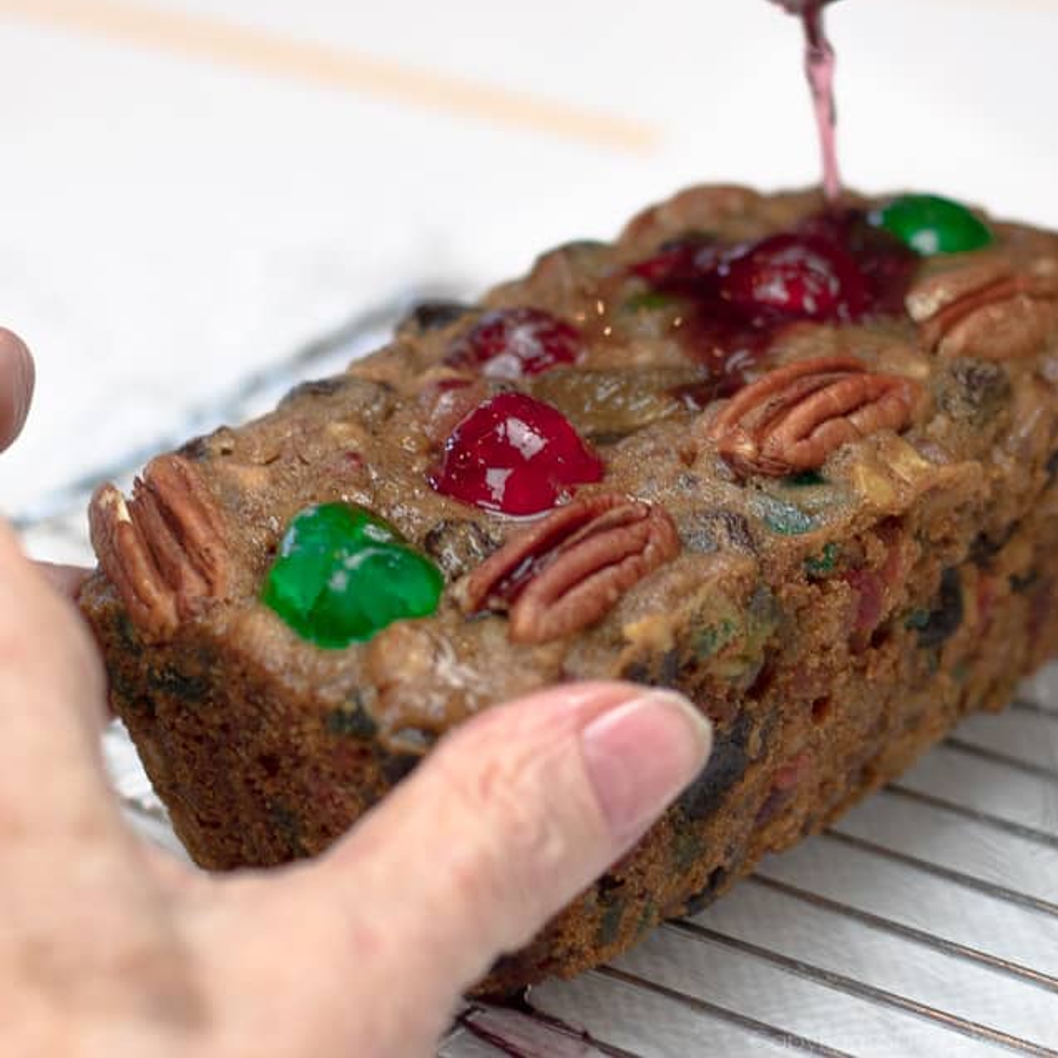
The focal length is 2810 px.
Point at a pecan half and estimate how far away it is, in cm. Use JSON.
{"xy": [572, 567], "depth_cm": 33.8}
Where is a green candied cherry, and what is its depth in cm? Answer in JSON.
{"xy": [347, 577], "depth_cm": 33.6}
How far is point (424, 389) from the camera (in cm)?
38.3
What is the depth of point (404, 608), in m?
0.34
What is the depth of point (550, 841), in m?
0.30
